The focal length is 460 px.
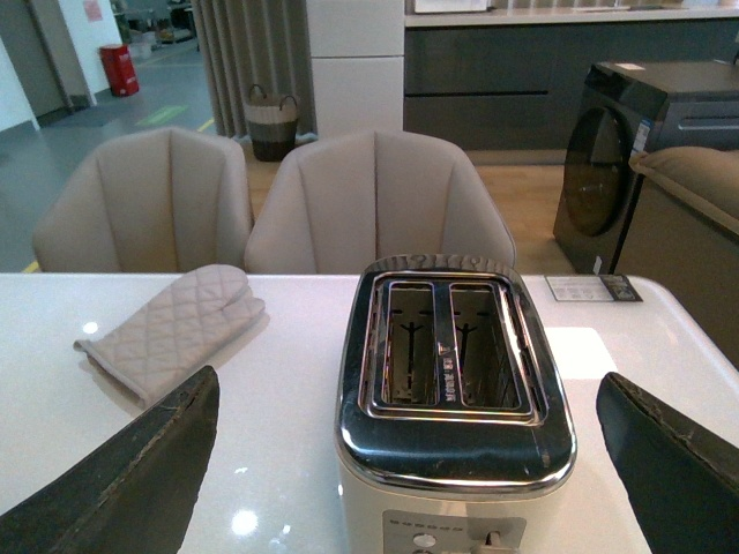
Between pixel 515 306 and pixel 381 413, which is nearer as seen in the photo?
pixel 381 413

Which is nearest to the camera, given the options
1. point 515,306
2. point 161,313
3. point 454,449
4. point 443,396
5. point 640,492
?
point 640,492

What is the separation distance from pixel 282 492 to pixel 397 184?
0.621 meters

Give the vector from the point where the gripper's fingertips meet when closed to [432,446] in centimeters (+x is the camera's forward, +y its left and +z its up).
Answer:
(16.6, -2.9, -7.3)

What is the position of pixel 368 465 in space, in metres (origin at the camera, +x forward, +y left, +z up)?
(0.264, 0.000, -0.106)

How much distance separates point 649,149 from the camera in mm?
1602

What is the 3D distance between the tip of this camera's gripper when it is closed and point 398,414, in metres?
0.197

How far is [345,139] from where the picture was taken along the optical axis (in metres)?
0.897

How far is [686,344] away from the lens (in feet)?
2.076

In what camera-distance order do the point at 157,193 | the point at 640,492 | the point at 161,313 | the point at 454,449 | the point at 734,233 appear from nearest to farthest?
the point at 640,492 < the point at 454,449 < the point at 161,313 < the point at 157,193 < the point at 734,233

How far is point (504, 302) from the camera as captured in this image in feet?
1.295

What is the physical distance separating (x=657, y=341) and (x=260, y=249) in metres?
0.645

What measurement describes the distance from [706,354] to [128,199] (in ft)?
3.511

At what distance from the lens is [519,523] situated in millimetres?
266

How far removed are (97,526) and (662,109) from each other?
1.881m

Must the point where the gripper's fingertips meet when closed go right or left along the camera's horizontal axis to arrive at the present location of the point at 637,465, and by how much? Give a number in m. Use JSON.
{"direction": "right", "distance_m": 0.043}

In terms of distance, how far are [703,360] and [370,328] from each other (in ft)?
1.679

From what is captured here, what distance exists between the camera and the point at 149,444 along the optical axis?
0.074 metres

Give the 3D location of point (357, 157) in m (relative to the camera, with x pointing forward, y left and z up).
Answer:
(0.899, 0.024, 0.244)

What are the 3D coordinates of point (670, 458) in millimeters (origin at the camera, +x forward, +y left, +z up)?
(79, -52, -31)

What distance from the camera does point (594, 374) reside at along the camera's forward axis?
588 mm

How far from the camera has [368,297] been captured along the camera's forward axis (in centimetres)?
39.7

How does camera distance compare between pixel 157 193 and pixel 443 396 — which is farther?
pixel 157 193

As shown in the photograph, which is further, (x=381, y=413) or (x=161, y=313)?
(x=161, y=313)

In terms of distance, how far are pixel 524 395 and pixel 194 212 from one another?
843 millimetres

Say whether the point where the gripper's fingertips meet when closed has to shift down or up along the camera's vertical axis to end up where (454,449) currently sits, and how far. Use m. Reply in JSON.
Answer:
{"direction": "down", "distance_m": 0.074}

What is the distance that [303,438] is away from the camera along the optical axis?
1.674 ft
